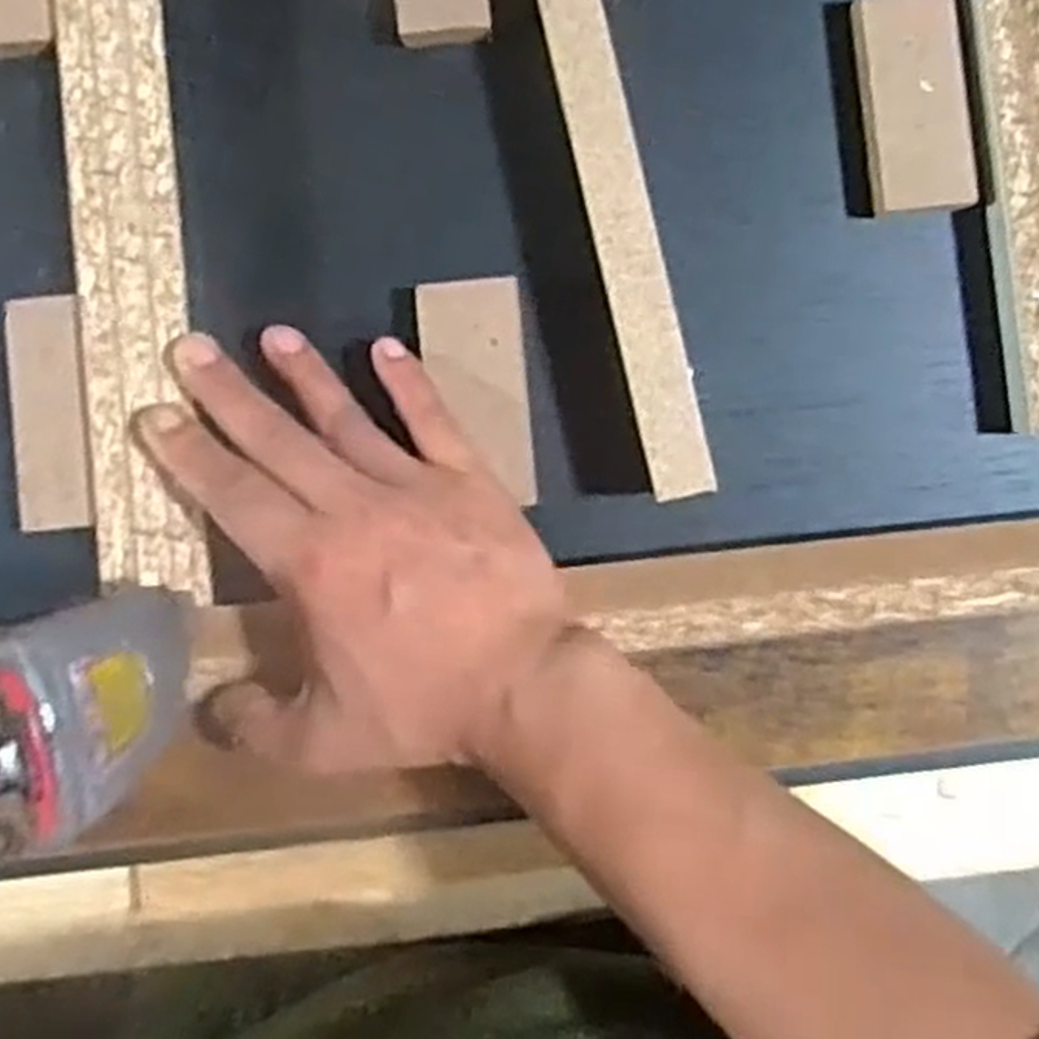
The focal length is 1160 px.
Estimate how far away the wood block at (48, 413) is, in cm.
40.1
